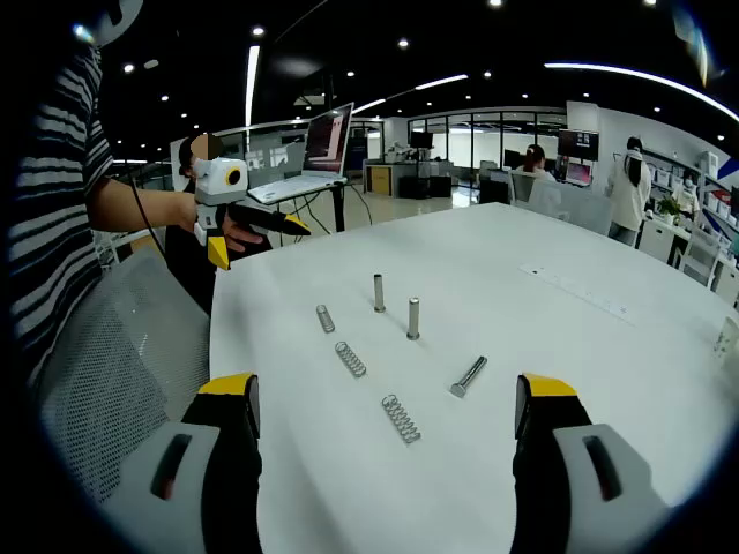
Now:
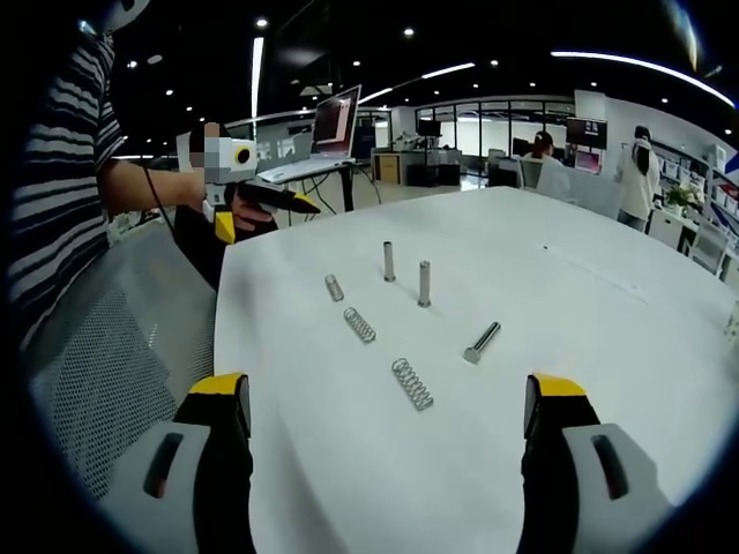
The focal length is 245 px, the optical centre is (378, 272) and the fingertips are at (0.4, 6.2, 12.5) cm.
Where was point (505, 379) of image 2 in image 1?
[490, 411]
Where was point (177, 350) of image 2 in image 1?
[174, 378]
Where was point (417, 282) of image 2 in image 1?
[406, 316]
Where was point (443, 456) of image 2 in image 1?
[432, 486]
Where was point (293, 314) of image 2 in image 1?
[287, 345]
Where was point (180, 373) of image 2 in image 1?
[179, 402]
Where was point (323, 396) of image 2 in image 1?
[318, 430]
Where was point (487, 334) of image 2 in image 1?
[474, 369]
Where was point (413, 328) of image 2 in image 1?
[403, 362]
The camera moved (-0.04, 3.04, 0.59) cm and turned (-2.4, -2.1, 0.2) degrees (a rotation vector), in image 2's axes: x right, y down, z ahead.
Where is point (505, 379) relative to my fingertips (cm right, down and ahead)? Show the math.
In image 1: (490, 411)
Lens distortion: too large to triangulate
Depth ≈ 18.9 cm
Right of the camera ≈ 11.7 cm
Down from the camera ≈ 9.8 cm
Offset = (right, down, depth) - fingertips = (11.7, 9.8, 18.9) - (0.4, 6.2, 12.5) = (11.3, 3.6, 6.4) cm
Is that point where the fingertips would close? no
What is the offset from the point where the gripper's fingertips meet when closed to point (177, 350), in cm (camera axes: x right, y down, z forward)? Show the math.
In image 1: (174, 378)
Lens distortion: too large to triangulate
Depth ≈ 20.3 cm
Right of the camera ≈ -23.6 cm
Down from the camera ≈ 9.1 cm
Offset = (right, down, depth) - fingertips = (-23.6, 9.1, 20.3) - (0.4, 6.2, 12.5) = (-24.0, 2.9, 7.8) cm
Is that point where the fingertips would close? no
